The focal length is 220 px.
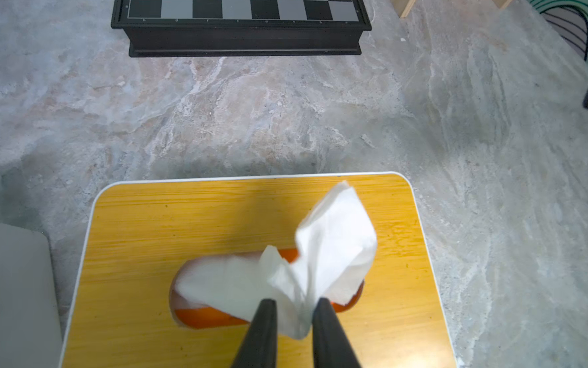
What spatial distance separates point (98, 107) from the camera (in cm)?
25.6

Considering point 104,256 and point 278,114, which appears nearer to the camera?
point 104,256

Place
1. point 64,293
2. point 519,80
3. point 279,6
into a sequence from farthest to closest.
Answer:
point 519,80, point 279,6, point 64,293

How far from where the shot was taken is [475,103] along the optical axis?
12.64 inches

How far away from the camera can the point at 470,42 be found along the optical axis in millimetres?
365

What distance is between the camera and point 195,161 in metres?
0.248

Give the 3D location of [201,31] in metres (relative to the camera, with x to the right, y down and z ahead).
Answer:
(-0.113, -0.175, 0.272)

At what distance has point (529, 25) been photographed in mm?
399

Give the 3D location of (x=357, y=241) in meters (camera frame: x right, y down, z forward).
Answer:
(0.027, 0.023, 0.096)

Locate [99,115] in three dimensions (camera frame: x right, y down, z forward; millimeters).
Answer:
(-220, -73, 253)

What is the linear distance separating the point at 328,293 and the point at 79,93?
1.123ft

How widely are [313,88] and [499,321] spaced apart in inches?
12.54

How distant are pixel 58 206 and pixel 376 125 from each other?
0.357 m

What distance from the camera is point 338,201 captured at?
0.099 m

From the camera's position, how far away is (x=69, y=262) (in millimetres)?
205

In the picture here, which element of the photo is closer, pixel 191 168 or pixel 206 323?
pixel 206 323

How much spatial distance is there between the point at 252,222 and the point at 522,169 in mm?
362

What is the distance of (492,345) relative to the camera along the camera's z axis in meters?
0.219

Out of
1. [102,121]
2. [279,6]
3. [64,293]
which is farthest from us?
[279,6]

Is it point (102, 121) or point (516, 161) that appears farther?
point (516, 161)

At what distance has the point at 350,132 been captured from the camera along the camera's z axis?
281 mm

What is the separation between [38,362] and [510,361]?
16.05 inches

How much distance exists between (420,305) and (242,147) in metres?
0.214
